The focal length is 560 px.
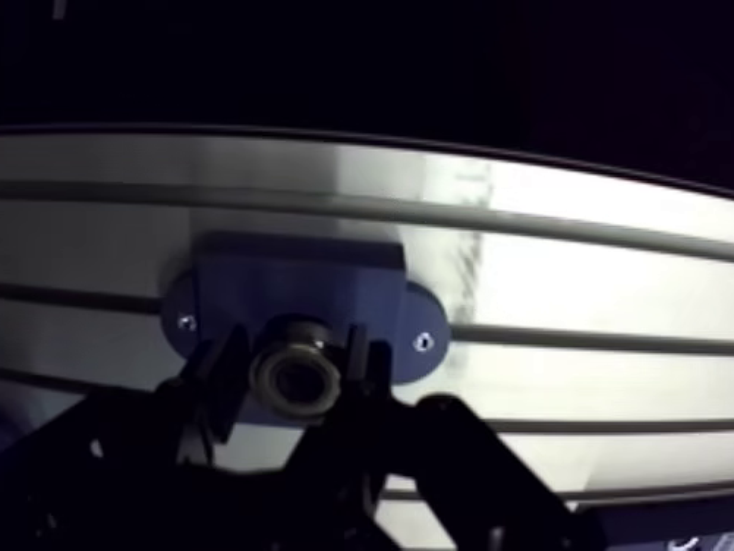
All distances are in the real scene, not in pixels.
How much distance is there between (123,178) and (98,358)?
90 mm

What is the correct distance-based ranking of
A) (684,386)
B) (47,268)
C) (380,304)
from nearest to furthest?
(380,304) < (47,268) < (684,386)

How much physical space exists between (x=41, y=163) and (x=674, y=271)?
27.4 centimetres

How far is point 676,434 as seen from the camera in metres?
0.259

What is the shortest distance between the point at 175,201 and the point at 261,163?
0.132 feet

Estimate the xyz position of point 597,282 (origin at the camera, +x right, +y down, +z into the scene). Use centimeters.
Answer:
(9.6, 0.2, 22.2)

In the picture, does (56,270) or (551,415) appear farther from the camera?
(551,415)

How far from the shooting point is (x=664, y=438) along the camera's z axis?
0.260 meters

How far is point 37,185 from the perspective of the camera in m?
0.212

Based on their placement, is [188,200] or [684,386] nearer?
[188,200]

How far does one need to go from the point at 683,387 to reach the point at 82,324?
0.291 metres

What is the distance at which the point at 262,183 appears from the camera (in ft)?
0.679

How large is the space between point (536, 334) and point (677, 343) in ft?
0.247

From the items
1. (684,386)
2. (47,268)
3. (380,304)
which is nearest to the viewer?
(380,304)

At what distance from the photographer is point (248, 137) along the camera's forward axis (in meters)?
0.201

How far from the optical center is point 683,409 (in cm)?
25.1

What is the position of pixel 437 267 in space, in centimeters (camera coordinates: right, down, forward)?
(2.8, -0.3, 22.0)

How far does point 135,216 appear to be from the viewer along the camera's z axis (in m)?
0.213

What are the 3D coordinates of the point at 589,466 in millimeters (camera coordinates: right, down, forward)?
(116, 100, 267)

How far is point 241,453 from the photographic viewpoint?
26.2cm

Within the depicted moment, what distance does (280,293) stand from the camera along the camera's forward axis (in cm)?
20.0

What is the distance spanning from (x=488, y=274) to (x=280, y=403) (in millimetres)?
97
